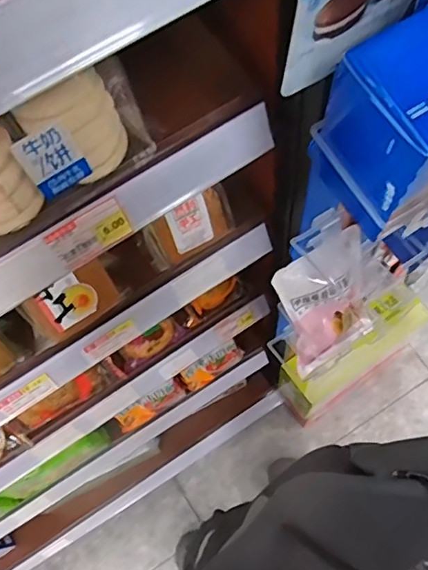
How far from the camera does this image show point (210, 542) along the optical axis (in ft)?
2.410

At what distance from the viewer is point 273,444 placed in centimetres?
146.5

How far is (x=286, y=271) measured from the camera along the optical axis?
613 millimetres

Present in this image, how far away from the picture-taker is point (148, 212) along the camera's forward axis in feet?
1.689

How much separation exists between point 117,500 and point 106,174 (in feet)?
3.816

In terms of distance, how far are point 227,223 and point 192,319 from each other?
25.2 cm

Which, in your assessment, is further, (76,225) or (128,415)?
(128,415)

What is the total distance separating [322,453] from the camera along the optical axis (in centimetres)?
59.2

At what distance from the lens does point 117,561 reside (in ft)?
4.559

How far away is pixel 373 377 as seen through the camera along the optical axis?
4.903 ft

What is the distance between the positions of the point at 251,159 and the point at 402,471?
0.987 feet

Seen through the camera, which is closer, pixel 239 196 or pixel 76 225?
pixel 76 225

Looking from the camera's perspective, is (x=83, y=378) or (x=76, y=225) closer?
(x=76, y=225)

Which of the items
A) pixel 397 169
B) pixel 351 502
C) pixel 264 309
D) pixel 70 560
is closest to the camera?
pixel 397 169

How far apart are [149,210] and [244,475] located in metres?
1.141

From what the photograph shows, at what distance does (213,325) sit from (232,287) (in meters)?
0.072

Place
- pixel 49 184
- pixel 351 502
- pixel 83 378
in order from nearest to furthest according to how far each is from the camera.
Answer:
pixel 351 502
pixel 49 184
pixel 83 378

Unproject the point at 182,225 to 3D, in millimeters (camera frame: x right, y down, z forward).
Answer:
(-32, -60, 578)

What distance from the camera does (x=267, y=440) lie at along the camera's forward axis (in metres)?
1.463

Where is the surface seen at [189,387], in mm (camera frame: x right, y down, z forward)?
(-48, 207, 1035)

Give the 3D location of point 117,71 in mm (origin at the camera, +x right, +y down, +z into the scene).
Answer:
(-64, -142, 383)

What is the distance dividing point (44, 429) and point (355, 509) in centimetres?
57.1

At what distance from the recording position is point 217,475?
144.5cm
